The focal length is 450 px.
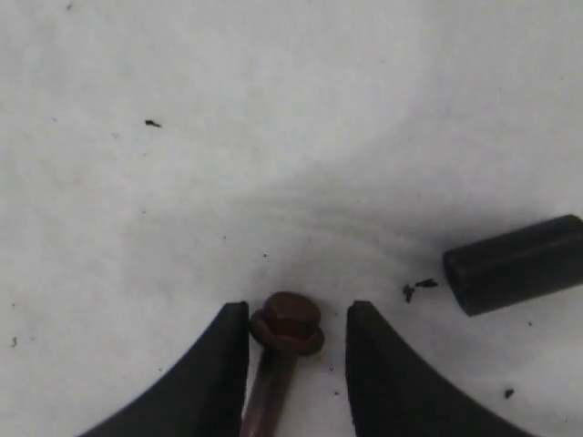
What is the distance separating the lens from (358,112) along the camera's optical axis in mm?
124

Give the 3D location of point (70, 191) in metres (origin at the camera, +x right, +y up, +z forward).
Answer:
(-0.065, 0.002, 0.128)

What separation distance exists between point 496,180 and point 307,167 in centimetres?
5.4

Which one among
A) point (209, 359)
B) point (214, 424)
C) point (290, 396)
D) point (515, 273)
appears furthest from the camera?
point (290, 396)

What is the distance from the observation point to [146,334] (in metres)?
0.134

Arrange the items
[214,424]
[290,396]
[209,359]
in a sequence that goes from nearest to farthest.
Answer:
[214,424] < [209,359] < [290,396]

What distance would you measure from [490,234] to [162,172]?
9.6cm

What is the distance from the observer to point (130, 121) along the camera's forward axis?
12.5cm

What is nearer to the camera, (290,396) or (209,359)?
(209,359)

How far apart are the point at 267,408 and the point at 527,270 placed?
81mm

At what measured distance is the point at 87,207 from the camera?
12.8cm

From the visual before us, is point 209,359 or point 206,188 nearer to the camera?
point 209,359

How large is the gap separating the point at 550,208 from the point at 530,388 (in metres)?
0.056

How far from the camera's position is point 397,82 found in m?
0.123

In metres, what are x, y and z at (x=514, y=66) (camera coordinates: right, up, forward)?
(0.060, 0.037, 0.123)

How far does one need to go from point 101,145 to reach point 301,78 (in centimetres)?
5.9

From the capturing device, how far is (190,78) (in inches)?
4.84

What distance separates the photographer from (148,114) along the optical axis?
124mm

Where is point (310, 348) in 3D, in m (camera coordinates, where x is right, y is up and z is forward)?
(0.004, -0.041, 0.123)

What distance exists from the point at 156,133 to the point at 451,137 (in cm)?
8.3

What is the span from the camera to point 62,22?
121mm

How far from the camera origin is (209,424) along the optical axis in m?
0.061

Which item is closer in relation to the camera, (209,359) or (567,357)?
(209,359)
